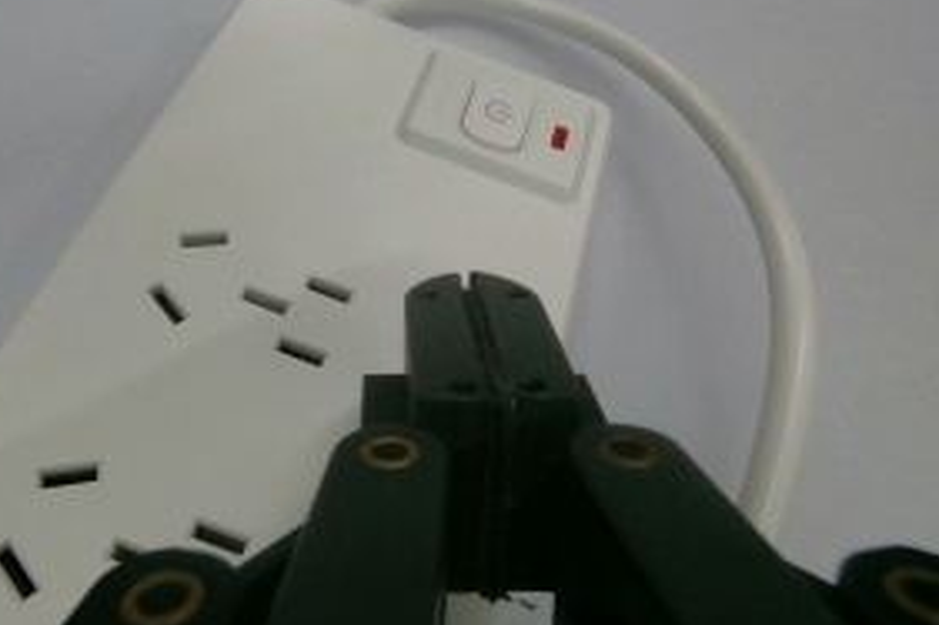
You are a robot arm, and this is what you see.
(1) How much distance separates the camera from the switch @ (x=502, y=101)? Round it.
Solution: Its depth is about 6 inches.
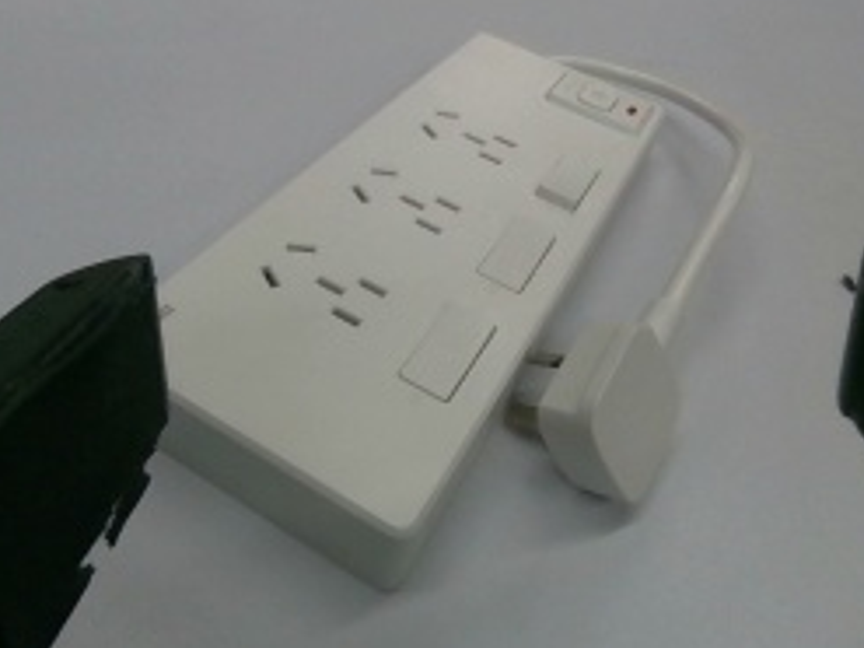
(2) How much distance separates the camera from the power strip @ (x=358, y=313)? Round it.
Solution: Its depth is about 8 inches.
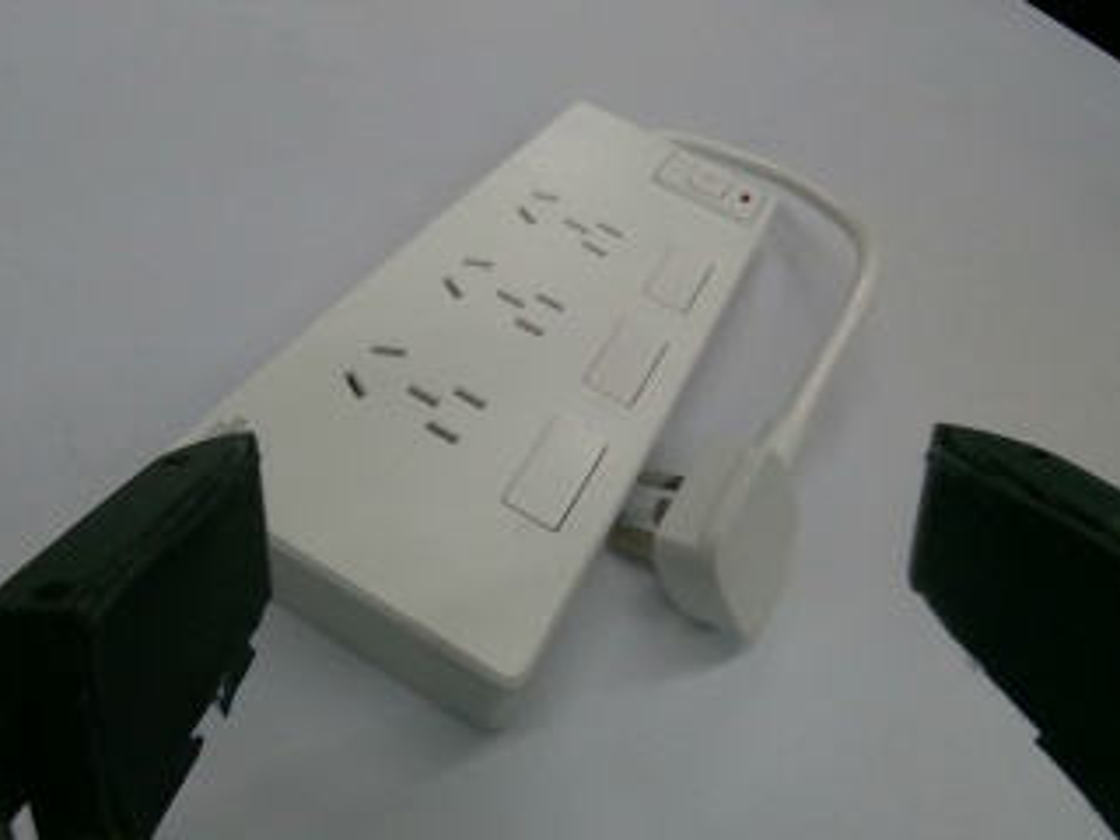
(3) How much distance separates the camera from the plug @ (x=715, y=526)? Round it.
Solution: Its depth is about 6 inches.
